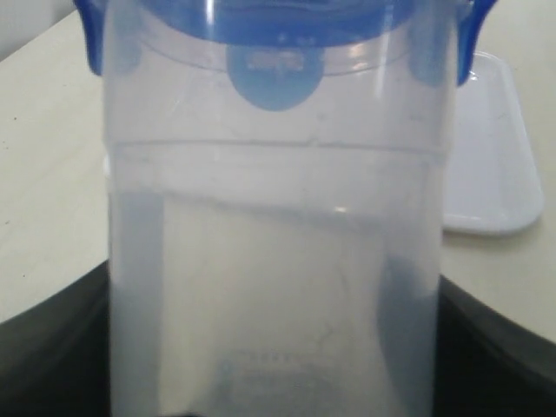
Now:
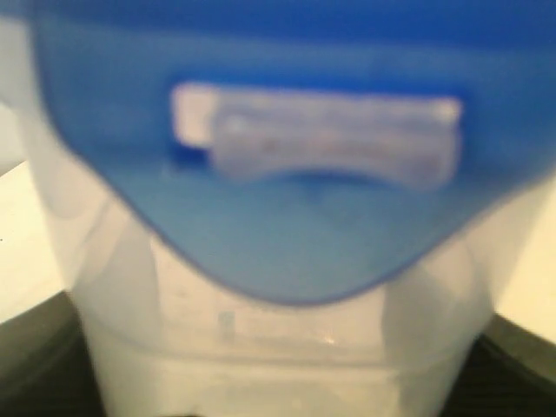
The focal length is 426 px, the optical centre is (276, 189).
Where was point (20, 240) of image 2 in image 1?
[33, 119]
